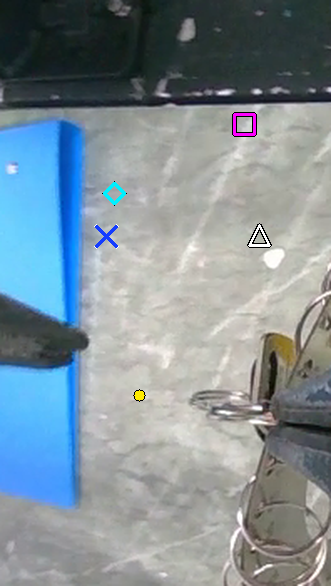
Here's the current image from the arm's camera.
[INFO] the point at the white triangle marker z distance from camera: 359mm
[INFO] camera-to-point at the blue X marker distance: 424mm
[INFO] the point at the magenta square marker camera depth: 369mm
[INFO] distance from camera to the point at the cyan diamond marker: 422mm
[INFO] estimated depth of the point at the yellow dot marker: 401mm
